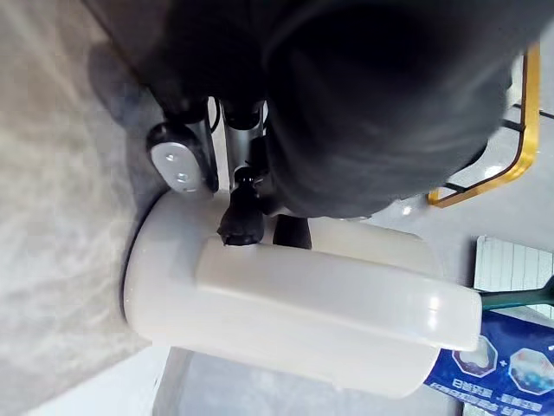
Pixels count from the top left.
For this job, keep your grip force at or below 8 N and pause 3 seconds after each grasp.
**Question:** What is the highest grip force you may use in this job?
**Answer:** The highest grip force I may use is 8 N.

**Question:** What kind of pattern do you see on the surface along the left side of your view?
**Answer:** It has a mottled, marble-like pattern in grey and beige tones.

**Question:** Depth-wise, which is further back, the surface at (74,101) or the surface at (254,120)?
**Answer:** The surface at (254,120).

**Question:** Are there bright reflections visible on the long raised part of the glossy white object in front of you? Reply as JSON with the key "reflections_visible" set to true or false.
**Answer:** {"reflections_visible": true}

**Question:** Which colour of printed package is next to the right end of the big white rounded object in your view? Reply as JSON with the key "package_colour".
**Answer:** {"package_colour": "blue"}

